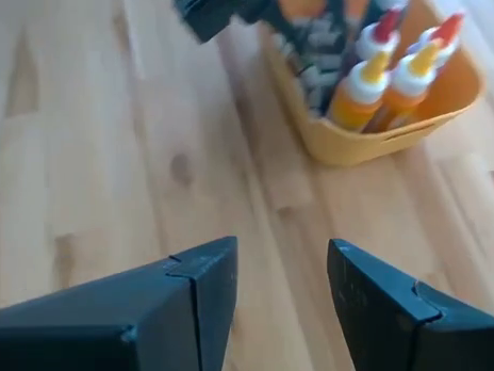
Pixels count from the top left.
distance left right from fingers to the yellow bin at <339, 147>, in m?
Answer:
0.057 m right.
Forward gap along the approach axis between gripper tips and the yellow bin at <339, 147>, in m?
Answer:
0.182 m.
